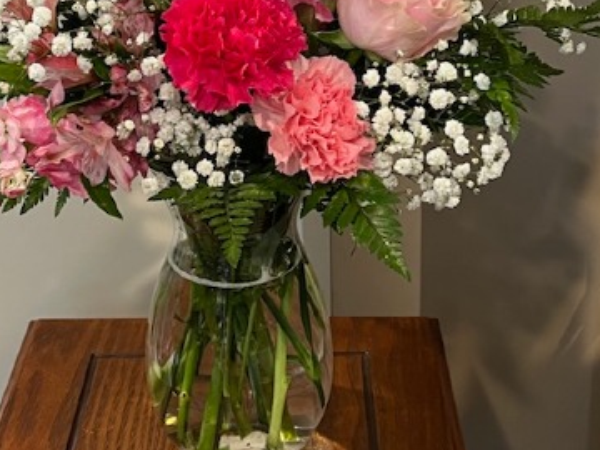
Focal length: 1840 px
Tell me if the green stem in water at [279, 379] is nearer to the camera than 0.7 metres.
No

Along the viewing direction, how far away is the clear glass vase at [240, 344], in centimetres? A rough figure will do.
Close to 122 centimetres.

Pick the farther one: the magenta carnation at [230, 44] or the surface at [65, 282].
The surface at [65, 282] lies farther out.

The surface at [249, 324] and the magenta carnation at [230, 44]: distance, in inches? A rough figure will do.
I'd say 10 inches.

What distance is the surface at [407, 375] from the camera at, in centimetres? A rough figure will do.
About 137 centimetres from the camera.

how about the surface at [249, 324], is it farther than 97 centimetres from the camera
Yes

